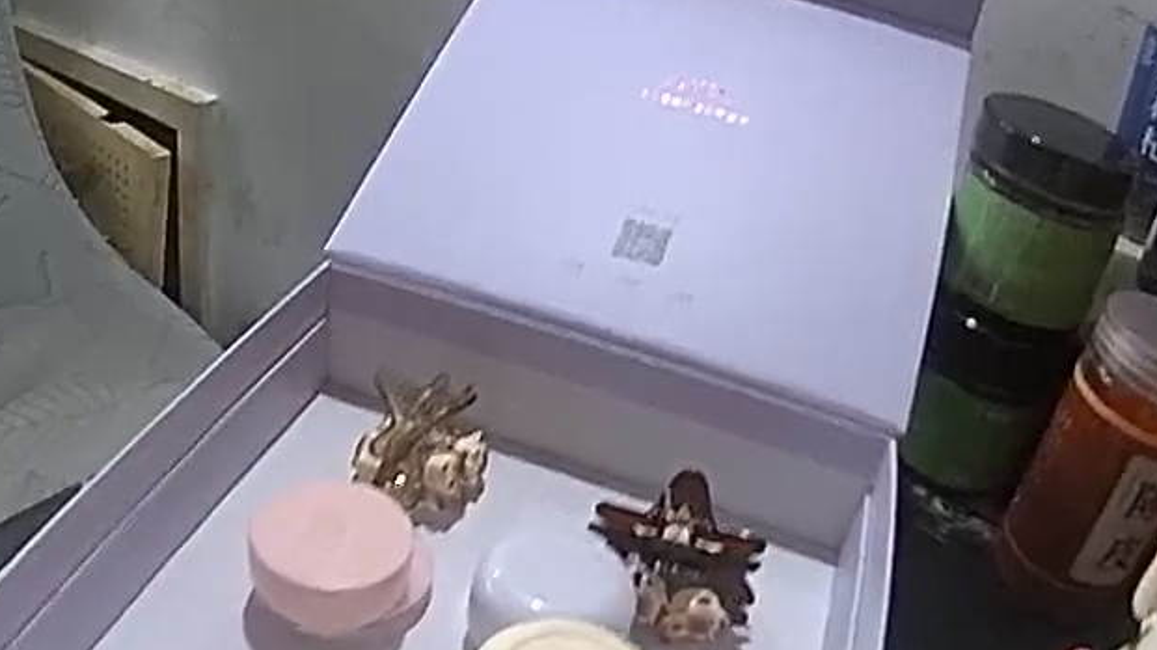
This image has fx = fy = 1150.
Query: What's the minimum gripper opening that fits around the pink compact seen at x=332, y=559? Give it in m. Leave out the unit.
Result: 0.050
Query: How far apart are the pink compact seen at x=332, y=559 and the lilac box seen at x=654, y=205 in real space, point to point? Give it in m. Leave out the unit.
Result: 0.193
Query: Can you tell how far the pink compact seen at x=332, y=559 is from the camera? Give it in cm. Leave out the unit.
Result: 33.7
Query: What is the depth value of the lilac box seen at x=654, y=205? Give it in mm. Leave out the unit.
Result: 424
